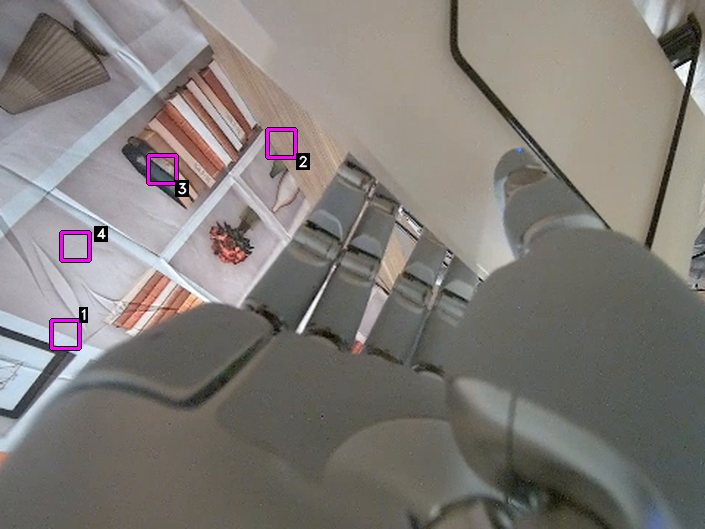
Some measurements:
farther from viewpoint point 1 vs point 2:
point 2
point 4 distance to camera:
21.0 in
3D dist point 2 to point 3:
8.3 in
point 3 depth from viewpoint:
23.1 in
